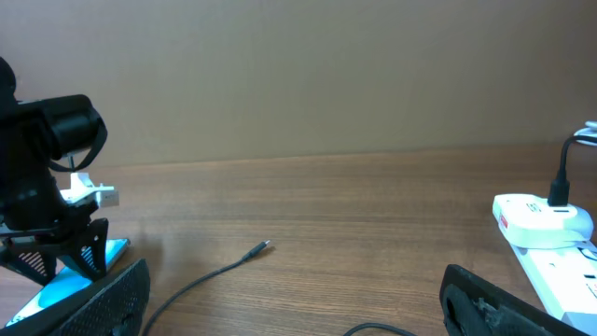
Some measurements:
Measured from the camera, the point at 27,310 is 13.9 inches away.
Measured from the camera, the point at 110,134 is 29.2 inches away.
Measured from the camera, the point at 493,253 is 12.9 inches away.
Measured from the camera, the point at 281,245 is 15.6 inches away.
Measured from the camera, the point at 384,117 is 22.8 inches away.
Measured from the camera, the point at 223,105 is 25.2 inches away.
